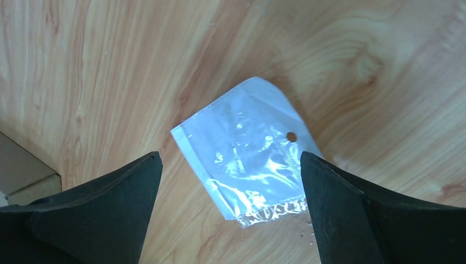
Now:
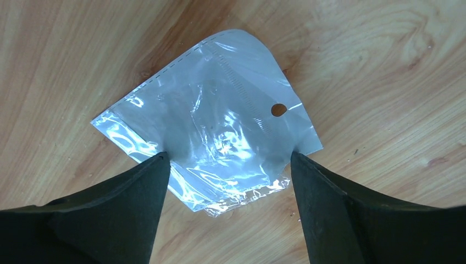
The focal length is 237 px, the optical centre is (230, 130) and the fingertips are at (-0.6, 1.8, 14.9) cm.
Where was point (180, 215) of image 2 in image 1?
[210, 218]
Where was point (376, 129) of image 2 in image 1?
[361, 143]
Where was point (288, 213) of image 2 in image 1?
[299, 232]
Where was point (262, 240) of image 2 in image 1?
[281, 262]
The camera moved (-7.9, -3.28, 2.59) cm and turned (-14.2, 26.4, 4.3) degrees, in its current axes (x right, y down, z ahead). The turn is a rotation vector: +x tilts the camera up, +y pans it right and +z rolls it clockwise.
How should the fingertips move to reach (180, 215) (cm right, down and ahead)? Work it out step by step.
In image 1: (210, 218)
Lens distortion: small
Without the rotation = (210, 218) rotated by (14.2, -26.4, -4.3) degrees = (97, 169)
Parallax in x = 97 − 180 = -83 px
Pixels from centre = 97 − 230 = -133 px
Depth = (focal length × move right − pixels from centre × move ahead) / parallax = (237 × (-7.9) − (-133) × 2.59) / (-83) = (-1872.3 − (-344.47)) / (-83) = -1527.83 / (-83) = 18.4 cm
Right of the camera = (x − centre x) × depth / focal length = (180 − 230) × 18.4 / 237 = -3.9 cm
Down from the camera = (y − centre y) × depth / focal length = (215 − 130) × 18.4 / 237 = 6.6 cm
From the fingertips = (right, down, depth) − fingertips = (-3.9, 6.6, 18.4) − (-0.6, 1.8, 14.9) = (-3.3, 4.8, 3.5) cm
If I closed now, would that point be between the fingertips? no
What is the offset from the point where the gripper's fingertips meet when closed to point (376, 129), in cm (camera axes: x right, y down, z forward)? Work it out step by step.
In image 1: (361, 143)
Lens distortion: small
Without the rotation = (361, 143) rotated by (14.2, -26.4, -4.3) degrees = (240, 80)
Parallax in x = 240 − 376 = -136 px
Pixels from centre = 240 − 230 = 10 px
Depth = (focal length × move right − pixels from centre × move ahead) / parallax = (237 × (-7.9) − 10 × 2.59) / (-136) = (-1872.3 − 25.9) / (-136) = -1898.2 / (-136) = 14.0 cm
Right of the camera = (x − centre x) × depth / focal length = (376 − 230) × 14.0 / 237 = 8.6 cm
Down from the camera = (y − centre y) × depth / focal length = (129 − 130) × 14.0 / 237 = -0.1 cm
From the fingertips = (right, down, depth) − fingertips = (8.6, -0.1, 14.0) − (-0.6, 1.8, 14.9) = (9.2, -1.9, -0.9) cm
If I closed now, would that point be between the fingertips? no
